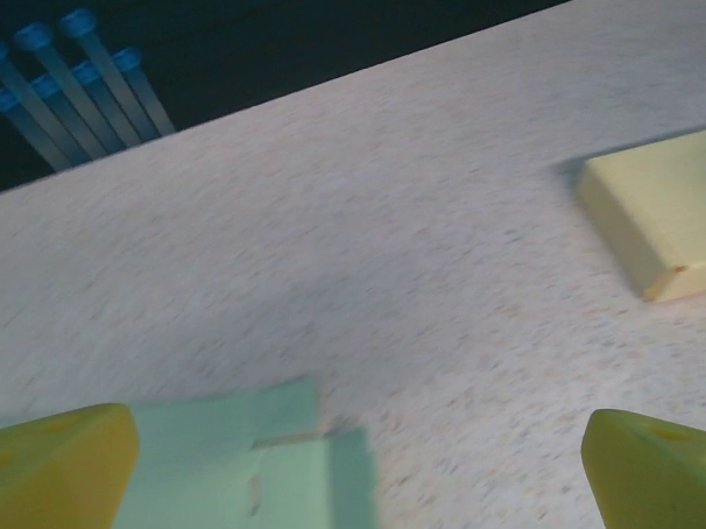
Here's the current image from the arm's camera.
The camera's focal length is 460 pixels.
Question: depth from camera for point (397, 32)
Tell me briefly.
Answer: The estimated depth of point (397, 32) from the camera is 468 millimeters.

Question: Compute the depth of point (97, 513) in camera coordinates. Tell me briefly.
Answer: The depth of point (97, 513) is 82 millimeters.

Question: Estimate the true distance between point (397, 32) and point (334, 117). Tell me briefly.
Answer: Measured point to point, point (397, 32) and point (334, 117) are 116 millimeters apart.

Question: Estimate the camera's range to point (498, 378). Tell me briefly.
Answer: The distance between the lens and point (498, 378) is 294 millimeters.

Question: distance camera point (364, 211)
Tell me briefly.
Answer: Point (364, 211) has a depth from the camera of 382 millimeters.

